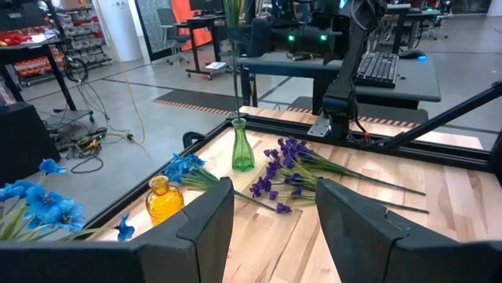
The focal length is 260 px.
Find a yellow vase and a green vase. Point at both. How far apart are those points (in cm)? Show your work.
Yellow vase: at (165, 199), depth ≈ 43.9 cm
Green vase: at (243, 156), depth ≈ 65.5 cm
Offset across the image ≈ 14.2 cm
Depth offset = 65.5 - 43.9 = 21.6 cm
Straight-line distance = √(offset across the image² + depth offset²) = √(14.2² + 21.6²) = 25.8 cm
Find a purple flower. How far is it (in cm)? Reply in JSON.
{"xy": [283, 208], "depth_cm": 52.4}
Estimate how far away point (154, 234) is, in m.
0.061
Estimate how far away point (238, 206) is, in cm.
54.7
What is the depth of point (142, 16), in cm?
507.5
